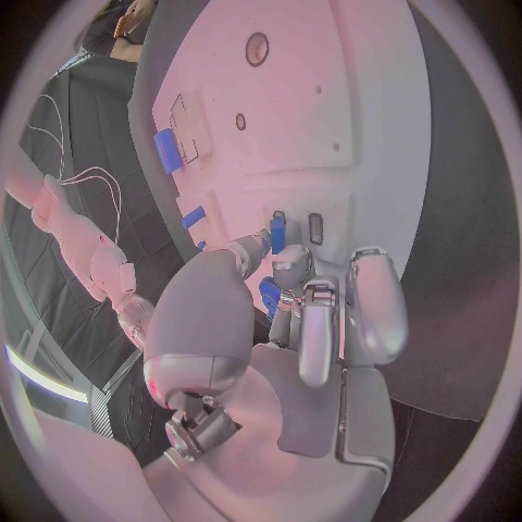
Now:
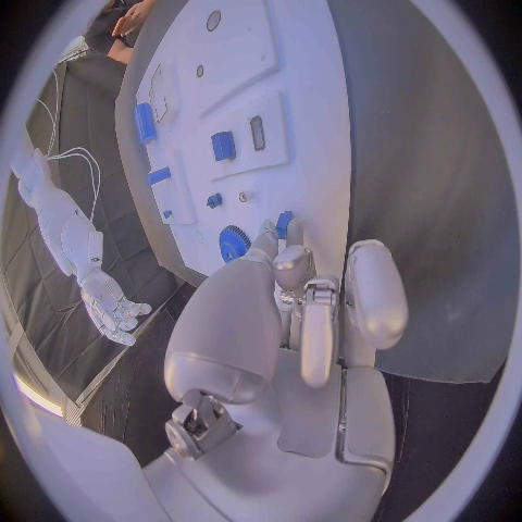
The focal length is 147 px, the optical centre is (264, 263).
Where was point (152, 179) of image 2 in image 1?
[187, 224]
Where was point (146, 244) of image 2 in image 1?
[169, 238]
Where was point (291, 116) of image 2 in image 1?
[355, 225]
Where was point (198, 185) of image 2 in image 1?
[238, 234]
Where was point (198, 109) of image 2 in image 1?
[240, 166]
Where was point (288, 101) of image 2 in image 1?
[355, 208]
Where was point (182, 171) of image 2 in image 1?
[218, 215]
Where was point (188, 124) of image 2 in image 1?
[226, 174]
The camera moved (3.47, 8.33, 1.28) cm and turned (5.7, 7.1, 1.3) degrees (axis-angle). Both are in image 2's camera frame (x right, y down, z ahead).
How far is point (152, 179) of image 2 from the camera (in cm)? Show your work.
Same point in image 1: (187, 224)
Lens distortion: too large to triangulate
Depth: about 18.4 cm
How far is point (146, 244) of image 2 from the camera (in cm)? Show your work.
Same point in image 1: (169, 238)
Lens distortion: too large to triangulate
Depth: about 97.5 cm
